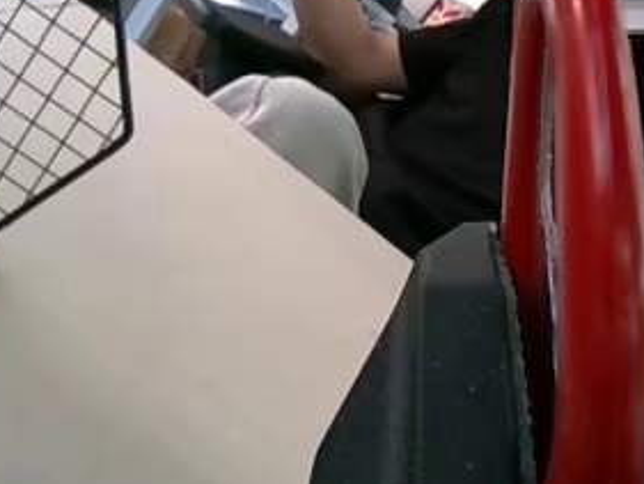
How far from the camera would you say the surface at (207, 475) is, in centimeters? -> 32.5 centimeters from the camera.
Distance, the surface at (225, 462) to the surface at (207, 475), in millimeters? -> Roughly 12 millimeters in a straight line.
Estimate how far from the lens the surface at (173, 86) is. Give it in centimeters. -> It's roughly 63.4 centimeters from the lens.
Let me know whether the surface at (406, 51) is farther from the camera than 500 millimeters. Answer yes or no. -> Yes.
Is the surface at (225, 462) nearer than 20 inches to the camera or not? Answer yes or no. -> Yes.
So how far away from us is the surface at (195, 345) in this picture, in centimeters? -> Its depth is about 38.3 centimeters.
